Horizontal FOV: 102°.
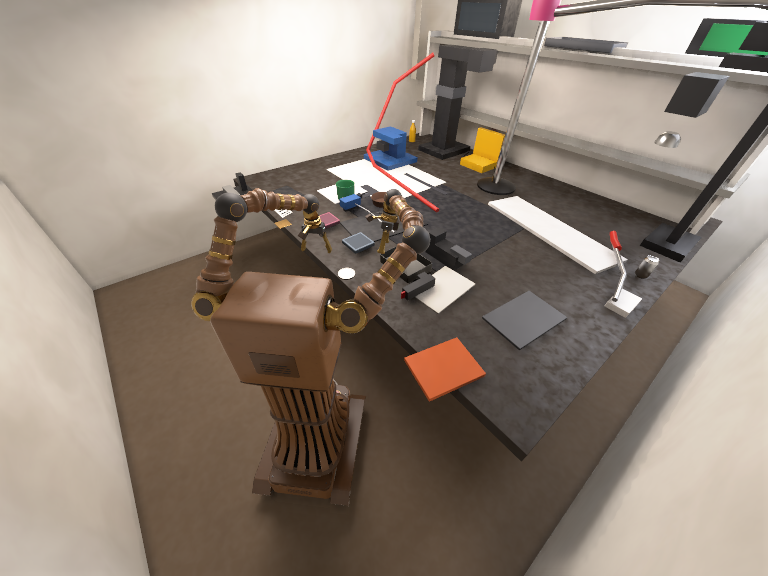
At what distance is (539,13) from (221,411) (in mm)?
2935

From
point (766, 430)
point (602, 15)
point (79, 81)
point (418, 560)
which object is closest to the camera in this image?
point (766, 430)

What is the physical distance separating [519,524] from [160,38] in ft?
11.544

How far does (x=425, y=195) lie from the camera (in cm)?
239.0

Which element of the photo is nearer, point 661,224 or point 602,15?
point 661,224

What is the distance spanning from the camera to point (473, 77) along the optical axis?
9.423 feet

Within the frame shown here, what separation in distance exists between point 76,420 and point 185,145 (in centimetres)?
201.8

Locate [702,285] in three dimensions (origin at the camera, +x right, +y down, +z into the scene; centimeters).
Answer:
(274.8, -2.2, 270.7)

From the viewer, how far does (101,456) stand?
1.439 metres

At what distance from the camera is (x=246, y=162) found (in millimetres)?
2811

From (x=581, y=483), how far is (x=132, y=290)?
11.161ft

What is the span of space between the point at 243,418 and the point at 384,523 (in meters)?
0.960

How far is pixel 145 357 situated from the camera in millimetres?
2125

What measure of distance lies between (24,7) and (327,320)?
247.0 centimetres

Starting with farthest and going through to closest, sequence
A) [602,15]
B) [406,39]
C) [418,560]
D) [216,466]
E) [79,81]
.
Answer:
[406,39], [602,15], [79,81], [216,466], [418,560]

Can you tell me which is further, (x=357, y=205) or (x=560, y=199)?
(x=560, y=199)

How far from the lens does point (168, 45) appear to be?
6.894ft

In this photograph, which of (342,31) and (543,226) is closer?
(543,226)

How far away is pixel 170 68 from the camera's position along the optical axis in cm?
216.8

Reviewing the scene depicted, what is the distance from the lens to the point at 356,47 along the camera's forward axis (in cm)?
288.0

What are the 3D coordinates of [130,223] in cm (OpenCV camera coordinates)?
(-202.2, -51.5, 250.4)

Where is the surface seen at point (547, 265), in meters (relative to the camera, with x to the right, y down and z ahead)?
(0.933, -0.128, 1.791)

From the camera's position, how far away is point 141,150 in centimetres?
230.5
